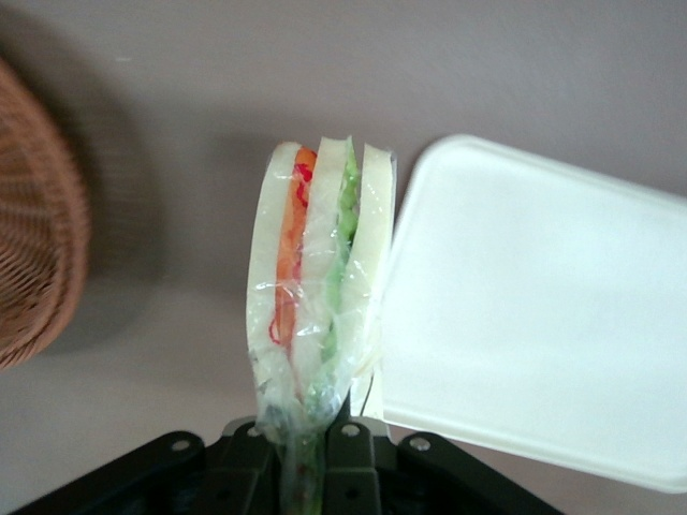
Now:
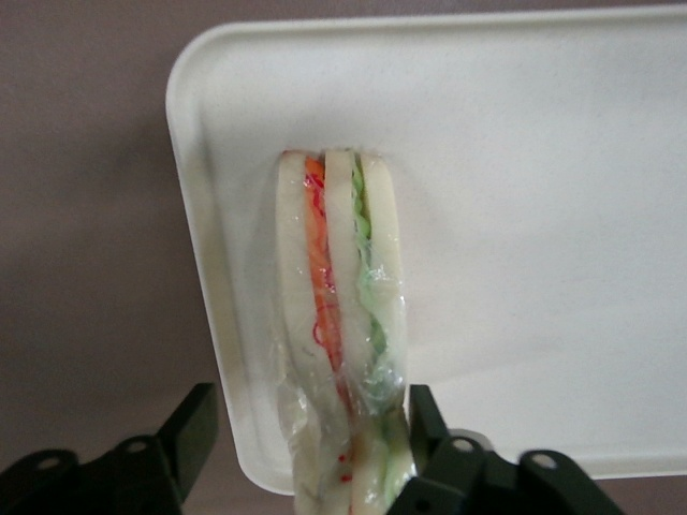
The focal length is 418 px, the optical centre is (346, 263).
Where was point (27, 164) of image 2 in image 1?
hidden
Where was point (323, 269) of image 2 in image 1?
moved
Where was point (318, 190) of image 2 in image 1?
moved
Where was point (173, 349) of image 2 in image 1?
hidden
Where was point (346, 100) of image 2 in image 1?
[508, 185]
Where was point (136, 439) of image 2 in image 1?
on the gripper
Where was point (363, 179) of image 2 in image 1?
moved
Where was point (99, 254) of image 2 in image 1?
hidden
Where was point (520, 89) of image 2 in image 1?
[601, 210]
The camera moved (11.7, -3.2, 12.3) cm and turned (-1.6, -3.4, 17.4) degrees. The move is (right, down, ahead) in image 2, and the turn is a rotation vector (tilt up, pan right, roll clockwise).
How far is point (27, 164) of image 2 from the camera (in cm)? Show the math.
In image 1: hidden, so can't triangulate
Depth by eye ≈ 19.0 cm
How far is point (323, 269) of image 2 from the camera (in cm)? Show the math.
In image 1: it moved, so can't triangulate
Depth by eye ≈ 15.1 cm
